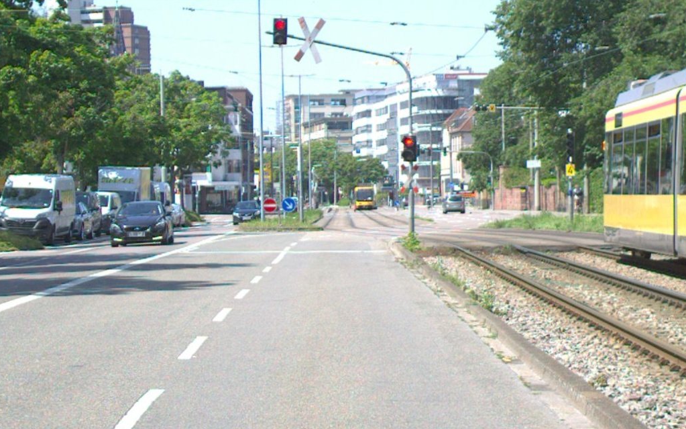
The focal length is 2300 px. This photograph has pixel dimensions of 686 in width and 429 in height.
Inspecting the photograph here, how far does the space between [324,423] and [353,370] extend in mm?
4252

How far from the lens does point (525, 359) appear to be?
2028cm

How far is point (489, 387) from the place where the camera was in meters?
17.6

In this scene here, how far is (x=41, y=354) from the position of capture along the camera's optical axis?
20846 mm

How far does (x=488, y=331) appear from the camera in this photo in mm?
24143

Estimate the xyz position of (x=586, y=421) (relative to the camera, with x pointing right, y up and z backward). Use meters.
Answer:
(1.60, -1.35, -15.14)

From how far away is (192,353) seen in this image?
21039 mm

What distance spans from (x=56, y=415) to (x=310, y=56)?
48.9 meters

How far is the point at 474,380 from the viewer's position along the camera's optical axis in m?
18.2

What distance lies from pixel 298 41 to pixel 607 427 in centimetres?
4981

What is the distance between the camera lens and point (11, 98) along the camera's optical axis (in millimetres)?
75983

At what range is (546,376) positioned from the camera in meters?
18.7

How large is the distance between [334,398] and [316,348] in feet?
15.7

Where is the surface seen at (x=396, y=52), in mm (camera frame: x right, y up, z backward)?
(1492, 4484, -64204)

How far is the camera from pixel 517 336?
2290cm

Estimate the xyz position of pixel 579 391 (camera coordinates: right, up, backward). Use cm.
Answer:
(175, -130, -1700)
